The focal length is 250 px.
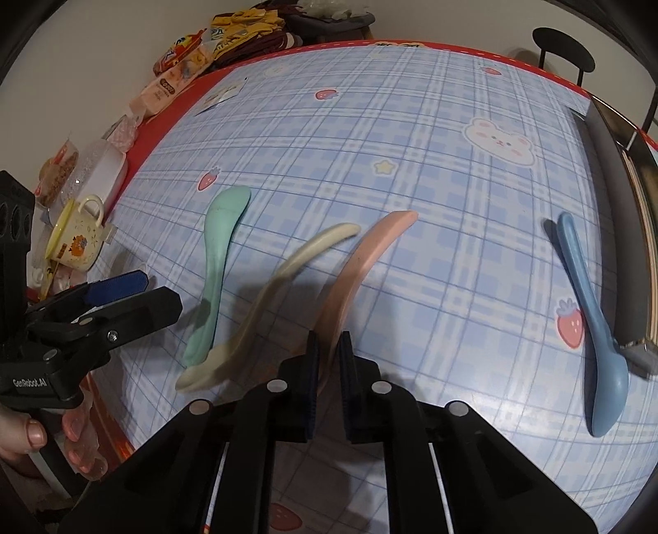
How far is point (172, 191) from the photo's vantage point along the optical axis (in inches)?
9.64

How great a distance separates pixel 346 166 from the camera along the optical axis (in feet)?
0.589

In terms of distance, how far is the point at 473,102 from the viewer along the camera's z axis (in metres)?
0.176

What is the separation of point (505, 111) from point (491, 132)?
0.169 ft

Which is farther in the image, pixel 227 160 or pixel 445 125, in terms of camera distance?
pixel 227 160

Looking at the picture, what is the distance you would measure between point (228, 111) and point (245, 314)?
30.3cm

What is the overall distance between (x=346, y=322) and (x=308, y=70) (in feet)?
1.170

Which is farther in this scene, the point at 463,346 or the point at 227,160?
the point at 227,160

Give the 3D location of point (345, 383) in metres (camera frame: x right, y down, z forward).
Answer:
(0.006, 0.040, 0.085)

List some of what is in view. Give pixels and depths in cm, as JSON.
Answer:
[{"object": "checked cloth", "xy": [411, 172], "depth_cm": 16.2}, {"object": "pink spoon", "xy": [362, 263], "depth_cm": 12.8}]

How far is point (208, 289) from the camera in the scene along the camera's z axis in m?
0.167

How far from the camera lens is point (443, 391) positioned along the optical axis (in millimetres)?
109

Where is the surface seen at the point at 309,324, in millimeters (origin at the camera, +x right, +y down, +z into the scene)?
(-10, 29, 142)

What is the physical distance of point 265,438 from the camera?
57 mm

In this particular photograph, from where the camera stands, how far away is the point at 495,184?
0.141 metres

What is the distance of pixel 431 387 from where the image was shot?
0.111 m

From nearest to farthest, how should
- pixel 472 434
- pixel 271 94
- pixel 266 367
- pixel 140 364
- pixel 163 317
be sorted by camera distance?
pixel 472 434 < pixel 163 317 < pixel 266 367 < pixel 140 364 < pixel 271 94

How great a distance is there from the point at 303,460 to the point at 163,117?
26.70 inches
